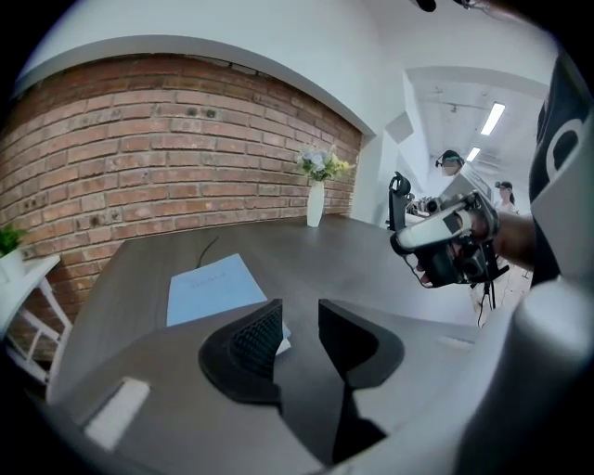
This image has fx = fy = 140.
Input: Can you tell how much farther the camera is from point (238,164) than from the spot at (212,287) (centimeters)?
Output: 28.3cm
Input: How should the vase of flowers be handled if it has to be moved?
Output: Grip it gently around its body and keep it upright so it doesn't tip over.
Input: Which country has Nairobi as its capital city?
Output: Nairobi is the capital city of Kenya.
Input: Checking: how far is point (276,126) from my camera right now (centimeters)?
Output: 54.0cm
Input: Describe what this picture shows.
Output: A gripper's black jaws reach over a dark table with a flat blue item and a vase of flowers on it, beside a brick wall, with people in the background on the right.
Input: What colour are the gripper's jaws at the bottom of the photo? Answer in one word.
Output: Black
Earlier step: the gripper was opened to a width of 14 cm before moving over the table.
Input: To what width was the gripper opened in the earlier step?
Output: The gripper was opened to a width of 14 cm.
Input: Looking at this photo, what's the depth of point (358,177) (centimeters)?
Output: 106.0cm
